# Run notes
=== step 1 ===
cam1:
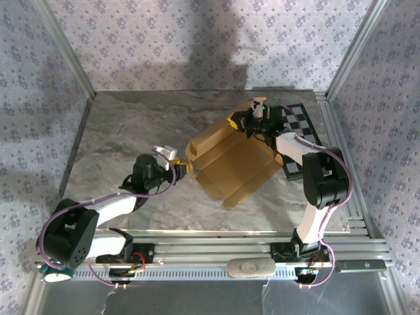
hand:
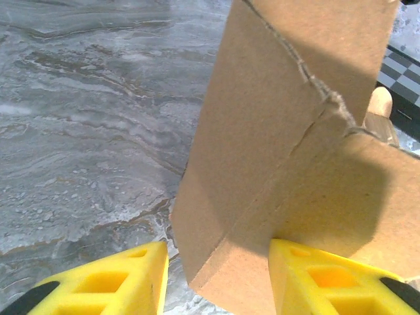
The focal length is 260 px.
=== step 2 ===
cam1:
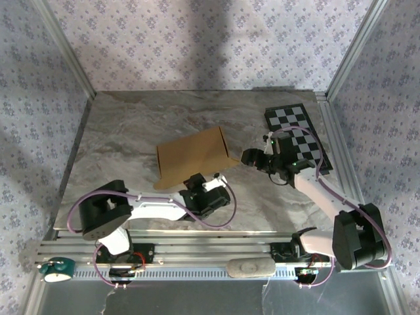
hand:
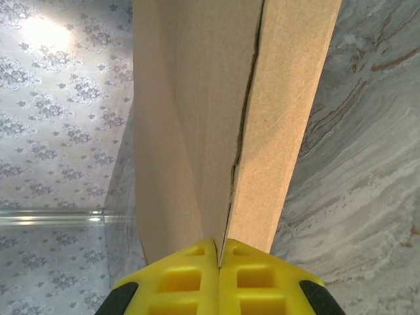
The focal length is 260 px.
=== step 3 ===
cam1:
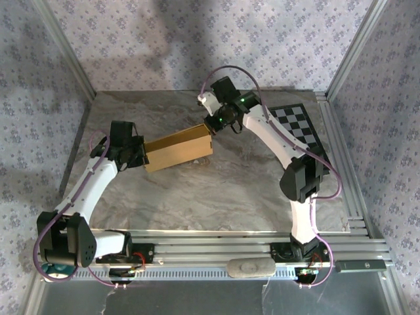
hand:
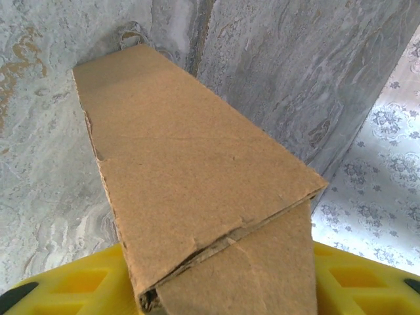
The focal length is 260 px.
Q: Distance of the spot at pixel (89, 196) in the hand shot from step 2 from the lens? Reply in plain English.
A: Depth: 71.7 cm.
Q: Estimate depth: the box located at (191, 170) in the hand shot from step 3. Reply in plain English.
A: Looks like 8.3 cm.
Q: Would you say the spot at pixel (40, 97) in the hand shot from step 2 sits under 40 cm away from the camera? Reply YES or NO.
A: NO.
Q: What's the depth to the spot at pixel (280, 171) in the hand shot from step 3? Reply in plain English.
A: 7.9 cm from the camera.
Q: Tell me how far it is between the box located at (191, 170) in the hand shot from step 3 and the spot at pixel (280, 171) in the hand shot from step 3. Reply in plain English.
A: Roughly 2.8 cm.
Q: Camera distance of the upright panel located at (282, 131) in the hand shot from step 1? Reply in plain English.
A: The depth is 7.7 cm.
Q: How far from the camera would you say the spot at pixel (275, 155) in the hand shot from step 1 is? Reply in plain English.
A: 7.9 cm.
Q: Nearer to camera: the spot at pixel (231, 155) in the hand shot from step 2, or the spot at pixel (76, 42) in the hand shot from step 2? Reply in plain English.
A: It looks like the spot at pixel (231, 155) in the hand shot from step 2 is nearer.
